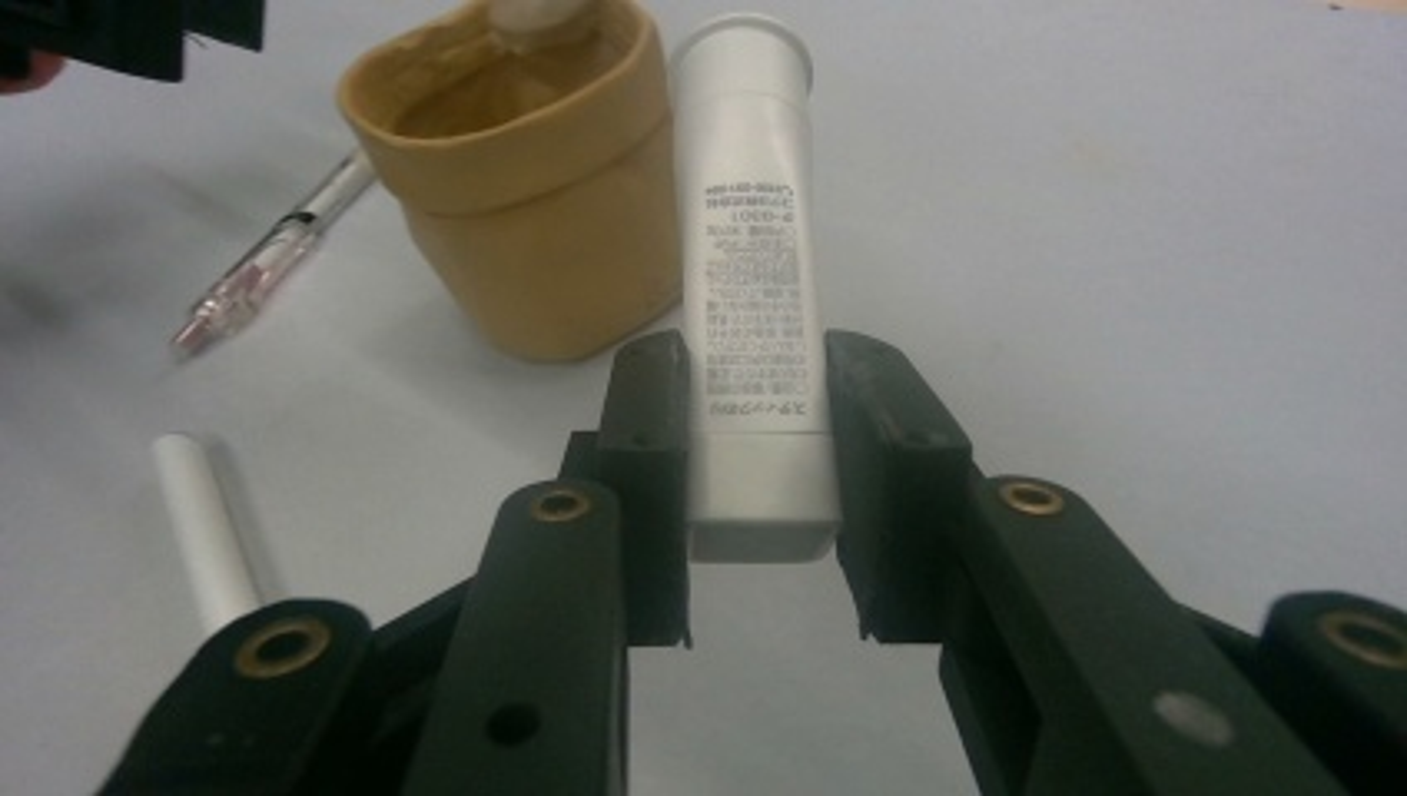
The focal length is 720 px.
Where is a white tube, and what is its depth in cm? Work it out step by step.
Position in the image: (754, 283)
Endpoints: (686, 291), (815, 286)
Span in pixels = √((815 - 686)² + (291 - 286)²) = 129 px
Physical span ≈ 1.6 cm
Distance = focal length × physical span / span in pixels = 720 × 1.6 / 129 = 8.9 cm
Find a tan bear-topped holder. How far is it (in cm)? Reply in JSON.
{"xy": [532, 200], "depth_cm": 16.6}
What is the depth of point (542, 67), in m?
0.204
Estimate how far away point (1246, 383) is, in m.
0.183
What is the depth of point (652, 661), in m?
0.156
